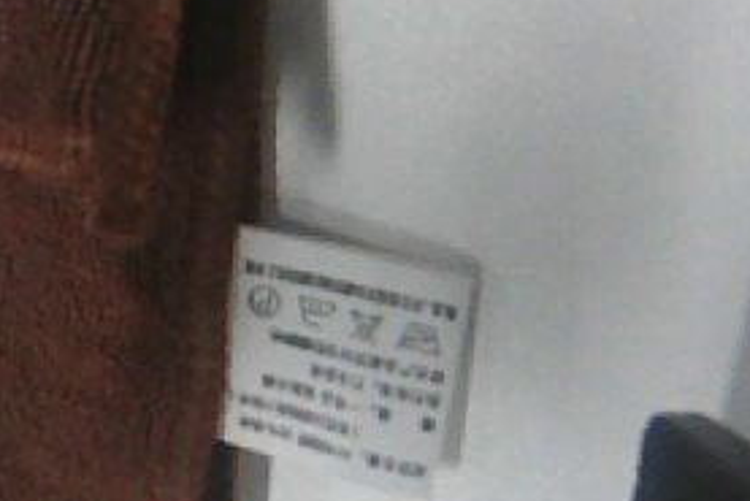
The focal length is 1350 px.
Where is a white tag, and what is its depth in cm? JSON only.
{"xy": [347, 353], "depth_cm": 13.7}
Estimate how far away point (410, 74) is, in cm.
13.1
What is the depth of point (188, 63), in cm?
13.6
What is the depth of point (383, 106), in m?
0.13
